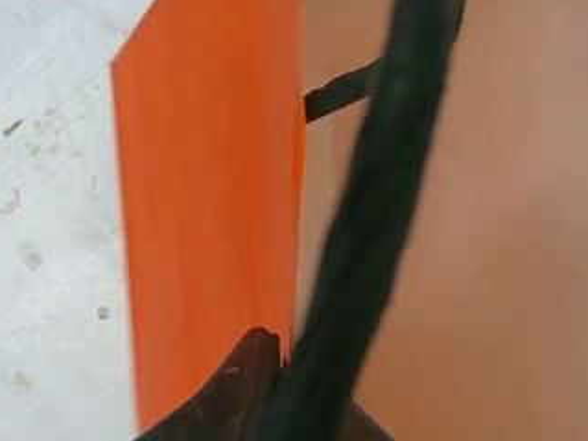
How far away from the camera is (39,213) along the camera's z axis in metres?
0.43

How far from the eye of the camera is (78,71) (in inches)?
16.95

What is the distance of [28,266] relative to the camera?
0.43 metres

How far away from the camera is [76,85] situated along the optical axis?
43.1cm

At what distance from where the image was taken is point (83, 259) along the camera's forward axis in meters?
0.43

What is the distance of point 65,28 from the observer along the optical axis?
43.1 cm

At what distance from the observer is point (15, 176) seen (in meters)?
0.43

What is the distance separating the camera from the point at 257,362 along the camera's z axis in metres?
0.12
